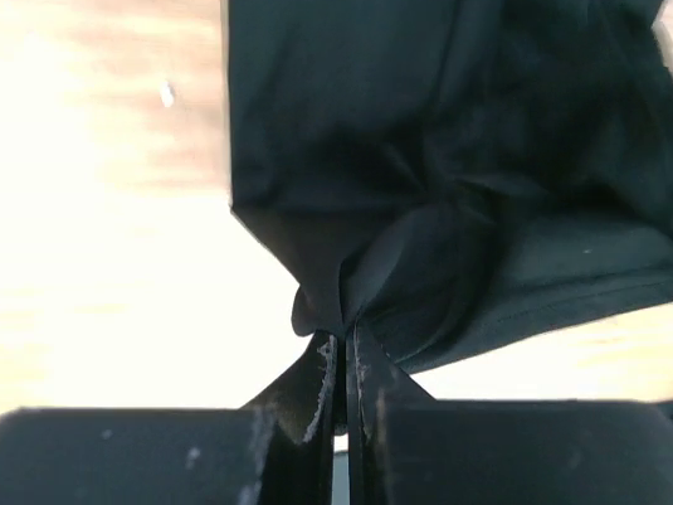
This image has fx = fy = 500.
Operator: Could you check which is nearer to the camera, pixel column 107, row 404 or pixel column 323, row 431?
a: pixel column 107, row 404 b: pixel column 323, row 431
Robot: b
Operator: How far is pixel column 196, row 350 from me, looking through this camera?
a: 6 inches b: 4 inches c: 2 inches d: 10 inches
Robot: d
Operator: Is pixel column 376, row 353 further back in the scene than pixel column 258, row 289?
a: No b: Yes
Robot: a
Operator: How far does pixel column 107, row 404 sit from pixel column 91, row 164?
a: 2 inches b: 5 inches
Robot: b
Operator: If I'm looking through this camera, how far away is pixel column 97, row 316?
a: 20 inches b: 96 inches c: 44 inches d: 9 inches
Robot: d
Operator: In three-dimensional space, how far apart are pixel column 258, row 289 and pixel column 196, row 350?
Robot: 2 inches
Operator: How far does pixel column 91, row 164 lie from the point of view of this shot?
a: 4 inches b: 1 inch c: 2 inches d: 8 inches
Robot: d
